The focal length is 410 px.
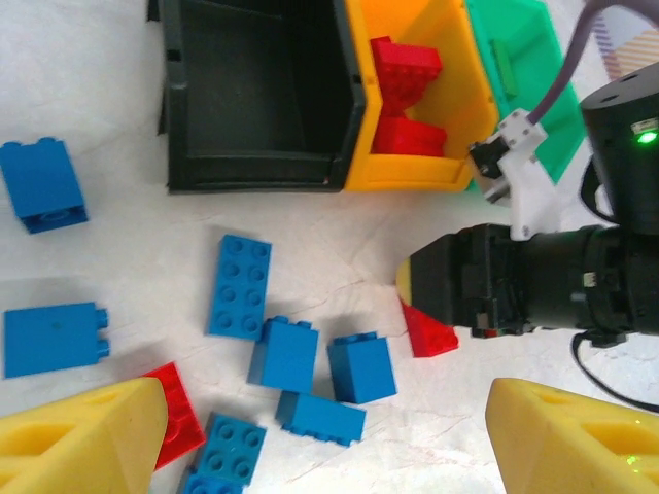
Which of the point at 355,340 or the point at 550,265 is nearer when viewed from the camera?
the point at 550,265

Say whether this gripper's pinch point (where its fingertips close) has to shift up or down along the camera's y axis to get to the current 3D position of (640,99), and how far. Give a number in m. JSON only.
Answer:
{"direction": "up", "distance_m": 0.091}

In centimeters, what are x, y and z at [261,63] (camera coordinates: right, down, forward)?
(-5.0, -14.9, 32.3)

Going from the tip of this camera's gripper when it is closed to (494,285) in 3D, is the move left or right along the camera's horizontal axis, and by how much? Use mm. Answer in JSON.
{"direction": "right", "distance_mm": 96}

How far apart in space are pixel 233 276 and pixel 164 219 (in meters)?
0.061

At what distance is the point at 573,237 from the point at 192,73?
27.3 centimetres

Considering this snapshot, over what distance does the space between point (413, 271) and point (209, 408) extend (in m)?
0.161

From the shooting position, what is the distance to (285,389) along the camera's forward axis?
0.237m

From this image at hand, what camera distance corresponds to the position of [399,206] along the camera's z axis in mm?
351

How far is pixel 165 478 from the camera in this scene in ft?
0.743

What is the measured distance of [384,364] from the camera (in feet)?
0.883

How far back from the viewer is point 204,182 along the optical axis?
24.6cm

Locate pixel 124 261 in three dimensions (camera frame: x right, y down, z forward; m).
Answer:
(-0.122, 0.008, 0.246)

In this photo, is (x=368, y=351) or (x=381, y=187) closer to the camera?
(x=368, y=351)

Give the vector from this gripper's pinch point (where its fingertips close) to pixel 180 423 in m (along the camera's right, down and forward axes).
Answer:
(-0.079, 0.060, 0.126)

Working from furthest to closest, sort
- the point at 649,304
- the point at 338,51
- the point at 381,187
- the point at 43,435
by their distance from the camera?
1. the point at 381,187
2. the point at 338,51
3. the point at 649,304
4. the point at 43,435

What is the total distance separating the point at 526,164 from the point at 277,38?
0.223 meters

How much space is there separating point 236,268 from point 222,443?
10.1 centimetres

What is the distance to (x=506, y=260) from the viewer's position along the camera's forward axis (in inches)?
9.27

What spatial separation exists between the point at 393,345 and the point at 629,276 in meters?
0.166

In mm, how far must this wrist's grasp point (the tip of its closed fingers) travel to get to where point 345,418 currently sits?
171

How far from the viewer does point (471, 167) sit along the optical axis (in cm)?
27.1

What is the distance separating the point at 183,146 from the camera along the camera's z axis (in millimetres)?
227

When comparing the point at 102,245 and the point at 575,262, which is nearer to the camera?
the point at 575,262

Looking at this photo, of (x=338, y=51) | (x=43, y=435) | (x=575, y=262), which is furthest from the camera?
(x=338, y=51)

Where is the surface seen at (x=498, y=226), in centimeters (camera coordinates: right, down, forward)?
(10.1, -1.2, 23.2)

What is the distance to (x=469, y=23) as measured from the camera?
330 mm
